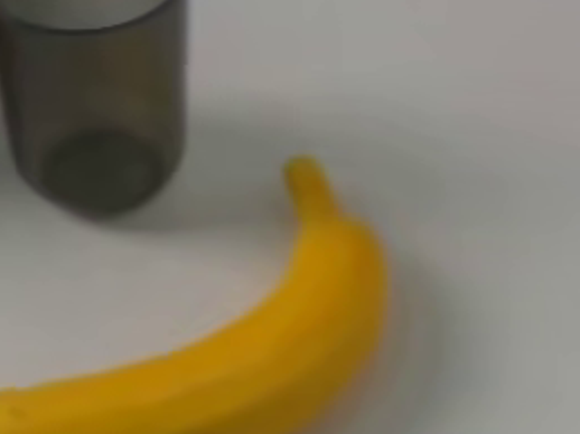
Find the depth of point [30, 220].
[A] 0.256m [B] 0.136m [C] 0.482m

[C] 0.482m

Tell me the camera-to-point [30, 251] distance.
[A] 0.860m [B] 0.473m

[B] 0.473m

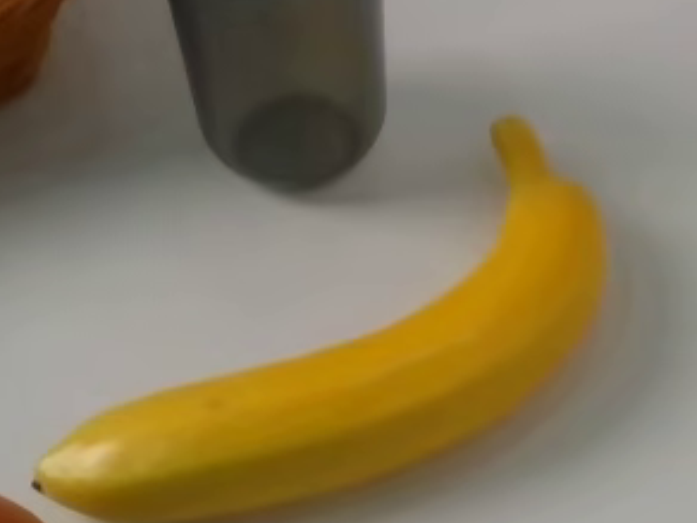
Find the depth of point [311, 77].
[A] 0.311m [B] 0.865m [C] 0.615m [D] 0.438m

[D] 0.438m

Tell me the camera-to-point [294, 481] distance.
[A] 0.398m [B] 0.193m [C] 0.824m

[A] 0.398m

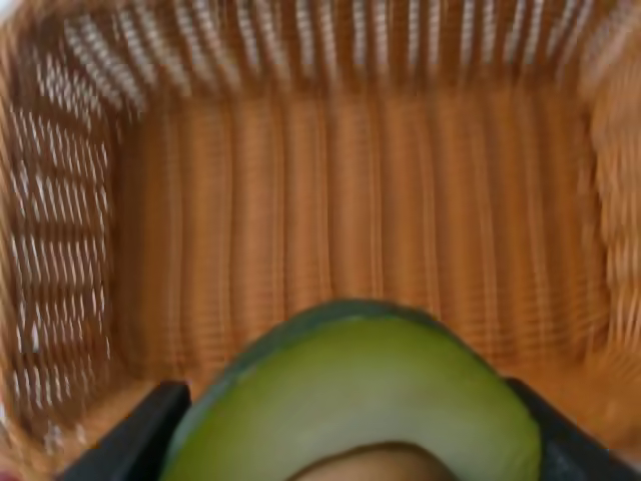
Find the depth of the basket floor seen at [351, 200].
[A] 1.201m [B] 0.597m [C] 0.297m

[C] 0.297m

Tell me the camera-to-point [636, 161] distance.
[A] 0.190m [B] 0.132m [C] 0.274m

[C] 0.274m

